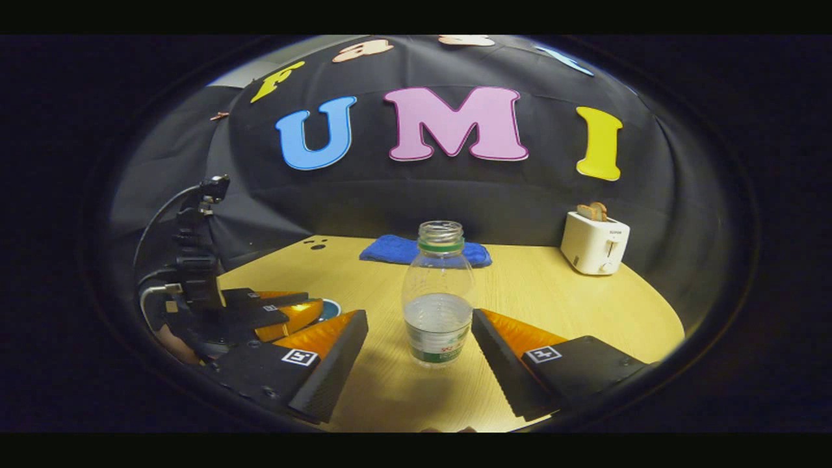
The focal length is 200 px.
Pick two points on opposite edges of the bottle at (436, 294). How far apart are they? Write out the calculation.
Physical size ≈ 6.1 cm
Opposite edges: (402, 294), (474, 294)
Apparent size = 474 − 402 = 72 px
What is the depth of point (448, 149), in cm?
44.8
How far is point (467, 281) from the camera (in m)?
0.155
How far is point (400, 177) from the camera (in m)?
0.524
